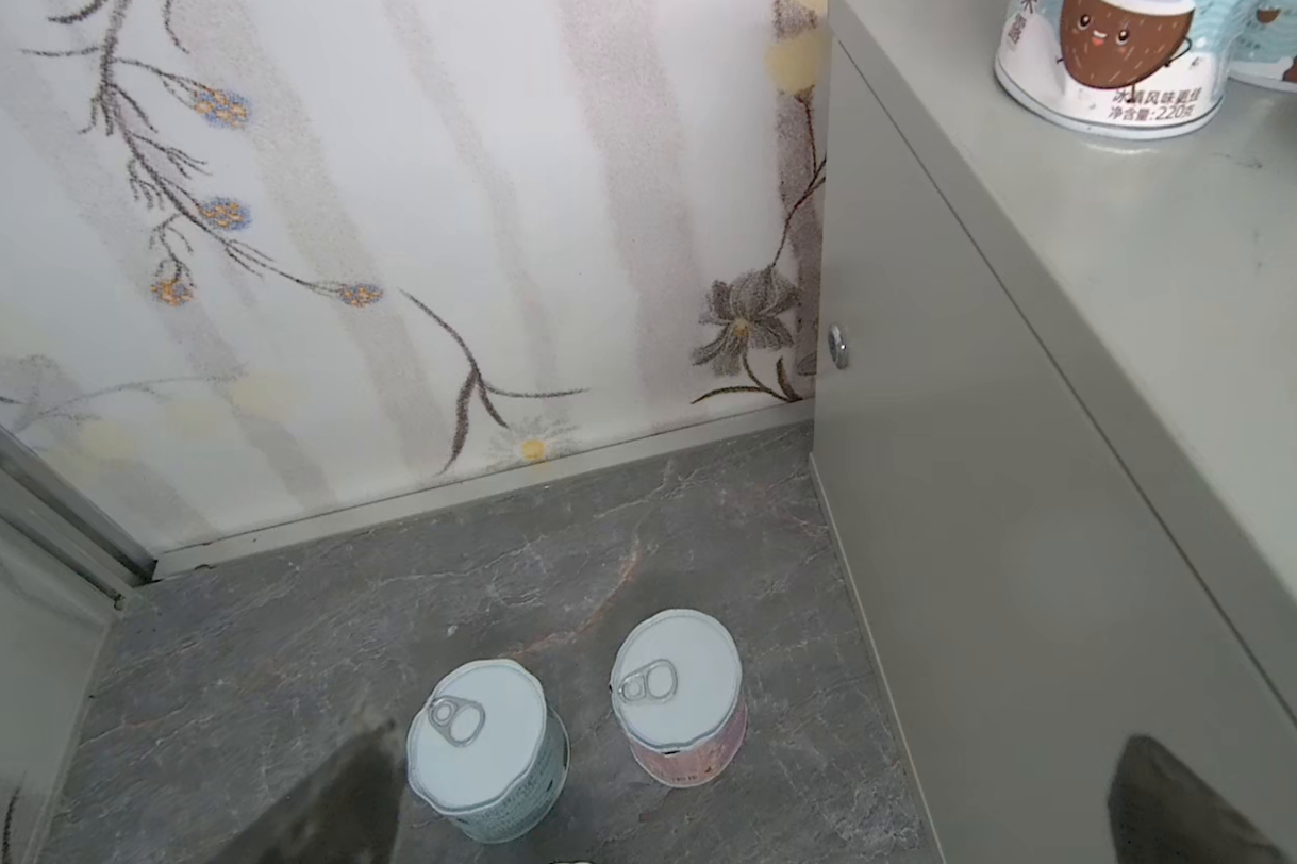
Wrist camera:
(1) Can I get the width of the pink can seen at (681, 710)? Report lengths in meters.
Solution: 0.072
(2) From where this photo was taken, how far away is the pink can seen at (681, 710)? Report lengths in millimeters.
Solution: 395
